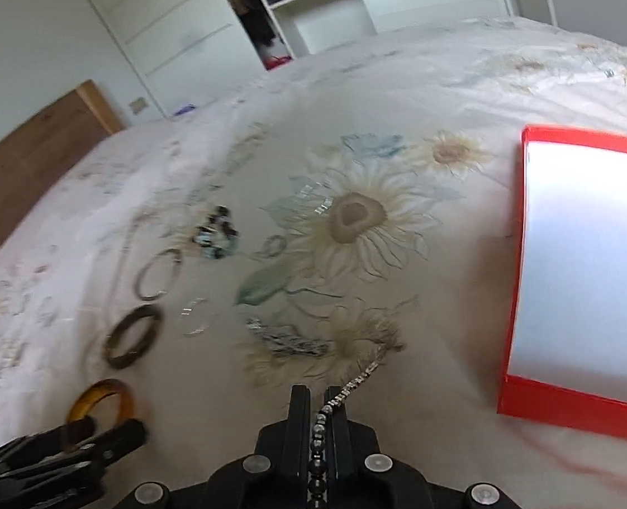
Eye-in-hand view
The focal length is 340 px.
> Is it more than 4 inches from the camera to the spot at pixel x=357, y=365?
yes
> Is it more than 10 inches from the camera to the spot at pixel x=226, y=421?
no
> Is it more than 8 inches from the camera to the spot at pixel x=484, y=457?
no
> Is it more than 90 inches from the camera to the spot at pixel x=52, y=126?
no
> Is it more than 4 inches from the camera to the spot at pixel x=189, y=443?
yes
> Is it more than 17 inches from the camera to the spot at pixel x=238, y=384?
no
